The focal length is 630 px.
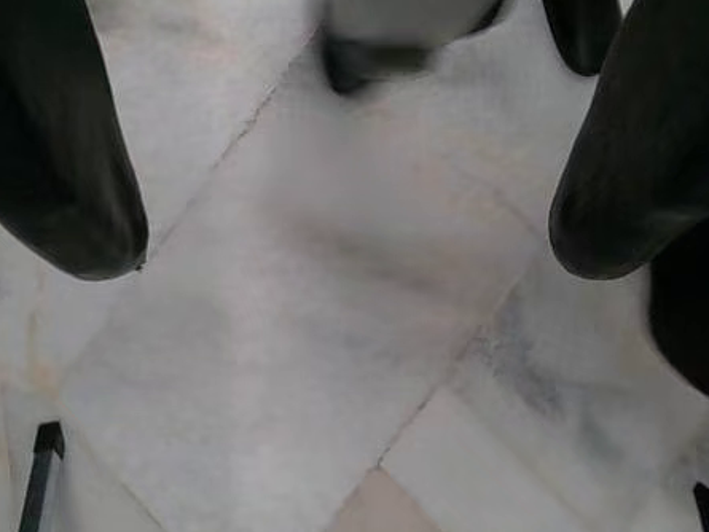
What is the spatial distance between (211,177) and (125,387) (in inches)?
8.87

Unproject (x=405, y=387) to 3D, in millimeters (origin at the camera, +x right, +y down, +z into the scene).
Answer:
(52, 126, 653)

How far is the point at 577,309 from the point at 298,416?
0.309m

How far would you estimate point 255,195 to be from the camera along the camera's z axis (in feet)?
2.051

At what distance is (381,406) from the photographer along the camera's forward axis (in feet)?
2.140

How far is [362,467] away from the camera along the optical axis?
654mm

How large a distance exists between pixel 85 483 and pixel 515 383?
0.454 meters

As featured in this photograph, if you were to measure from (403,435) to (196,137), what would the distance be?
1.190 feet

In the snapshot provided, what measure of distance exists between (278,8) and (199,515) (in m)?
0.508

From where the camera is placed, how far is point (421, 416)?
2.156ft

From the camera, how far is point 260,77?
2.026 ft

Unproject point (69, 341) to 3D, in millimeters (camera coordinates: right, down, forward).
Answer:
(-280, 74, 616)

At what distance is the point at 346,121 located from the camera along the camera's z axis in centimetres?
62.9

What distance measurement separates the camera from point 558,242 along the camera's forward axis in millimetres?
107

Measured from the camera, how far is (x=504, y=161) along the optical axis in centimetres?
64.8

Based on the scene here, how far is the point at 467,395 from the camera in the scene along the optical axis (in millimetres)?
661

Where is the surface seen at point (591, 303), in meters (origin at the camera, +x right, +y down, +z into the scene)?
(0.247, 0.039, 0.668)

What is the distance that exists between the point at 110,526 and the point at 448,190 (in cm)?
48.5
